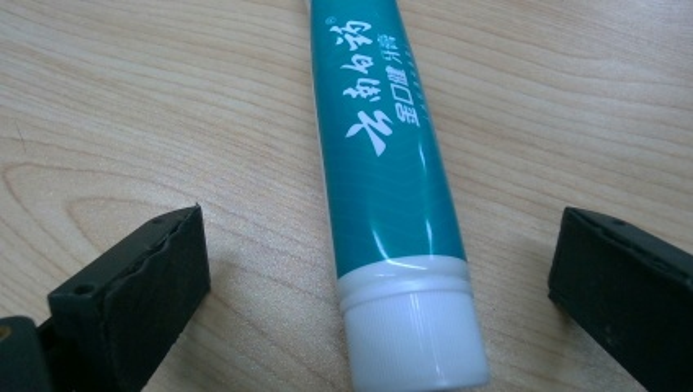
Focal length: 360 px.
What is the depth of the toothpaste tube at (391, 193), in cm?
8.6
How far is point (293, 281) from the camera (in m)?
0.100
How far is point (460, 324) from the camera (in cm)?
6.8
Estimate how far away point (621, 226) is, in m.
0.071
